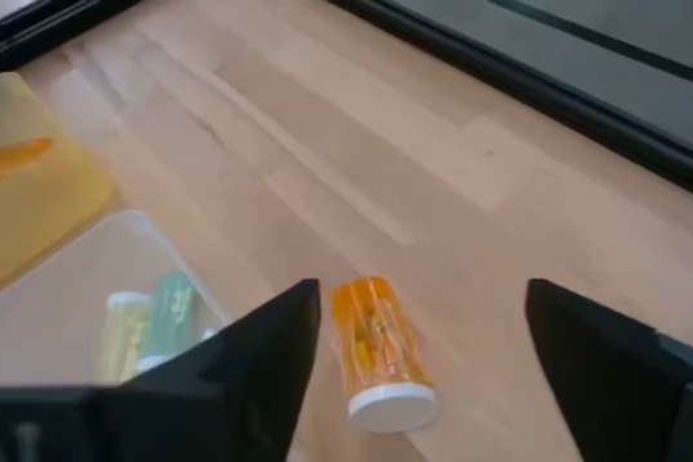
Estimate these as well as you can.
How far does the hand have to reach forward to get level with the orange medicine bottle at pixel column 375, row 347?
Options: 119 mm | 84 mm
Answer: 84 mm
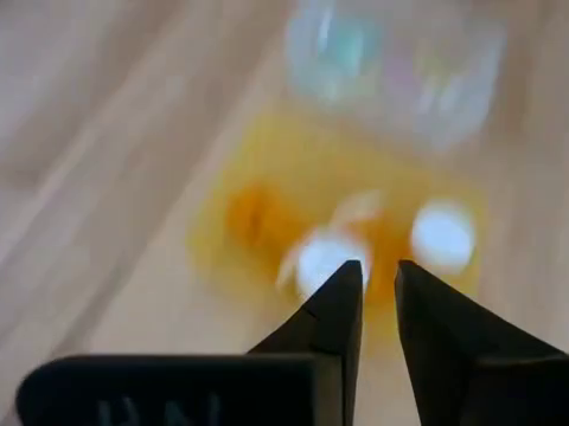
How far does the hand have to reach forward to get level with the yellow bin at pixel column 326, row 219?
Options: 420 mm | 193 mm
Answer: 193 mm
